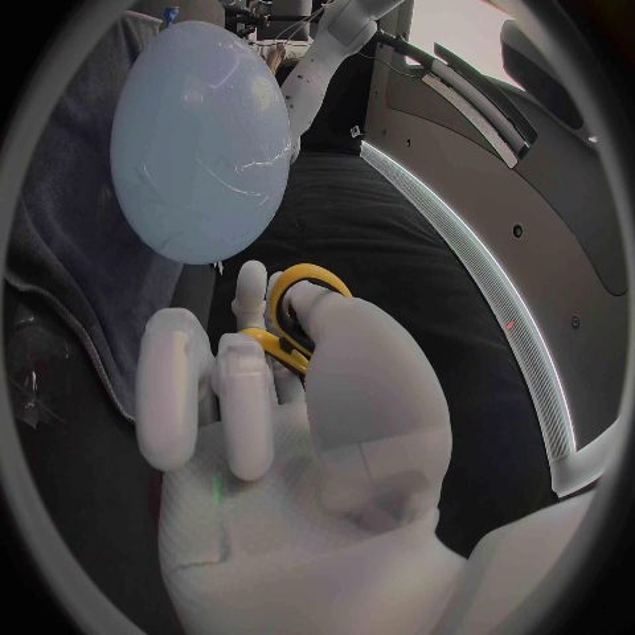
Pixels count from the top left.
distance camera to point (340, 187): 1.46 m.
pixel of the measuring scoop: Not in this picture.
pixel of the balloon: (199, 147)
